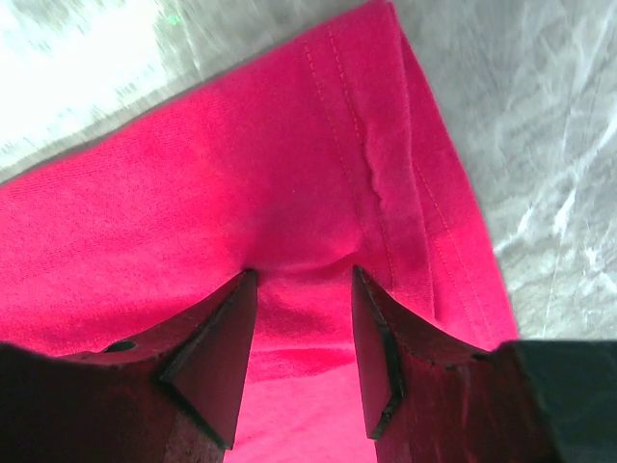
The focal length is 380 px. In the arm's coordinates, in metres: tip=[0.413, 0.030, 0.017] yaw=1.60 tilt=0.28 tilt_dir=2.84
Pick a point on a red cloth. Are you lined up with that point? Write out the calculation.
Red cloth: pixel (305, 166)
Where the gripper would land: (302, 276)
Error right in the picture ≈ 0.001 m
Error up in the picture ≈ 0.047 m
Picture right, in the arm's axes = (cos(yaw), sin(yaw)) = (cos(1.60), sin(1.60)) = (-0.029, 1.000)
Picture up, in the arm's axes = (-sin(yaw), cos(yaw)) = (-1.000, -0.029)
Move = error right × picture right + error up × picture up = 0.001 × (-0.029, 1.000) + 0.047 × (-1.000, -0.029) = (-0.047, 0.000) m
Goal = tip + move = (0.413, 0.030) + (-0.047, 0.000) = (0.366, 0.030) m
Distance to move = √((-0.047)² + 0.000²) = 0.047 m
Lined up (within 0.02 m)? 0.047 ≥ 0.02, so no
